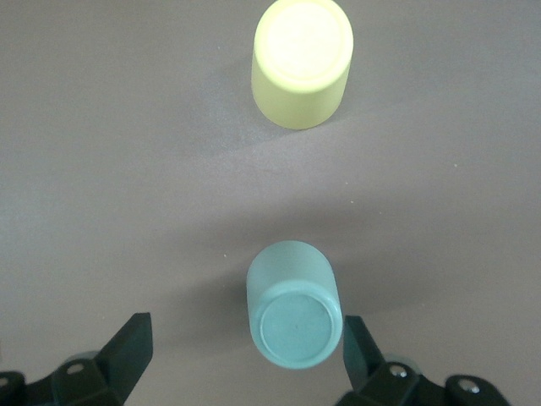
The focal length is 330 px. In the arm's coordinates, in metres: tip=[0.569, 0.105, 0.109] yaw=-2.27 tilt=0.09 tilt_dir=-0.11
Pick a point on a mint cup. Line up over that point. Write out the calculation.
Mint cup: pixel (292, 304)
Spot straight below the gripper: (256, 301)
Gap right in the image: about 0.022 m
Gap up in the image: about -0.001 m
Image right, in the arm's axes = (cos(yaw), sin(yaw)) = (cos(-2.27), sin(-2.27)) = (-0.644, -0.765)
Image up, in the arm's axes = (-sin(yaw), cos(yaw)) = (0.765, -0.644)
Move = gap right * image right + gap up * image up = 0.022 * (-0.644, -0.765) + (-0.001) * (0.765, -0.644) = (-0.015, -0.016) m
Goal = tip + move = (0.569, 0.105) + (-0.015, -0.016) = (0.554, 0.089) m
Length of the move = sqrt((-0.015)^2 + (-0.016)^2) = 0.022 m
Lined up to begin with (within 0.02 m)? 0.022 >= 0.02, so no
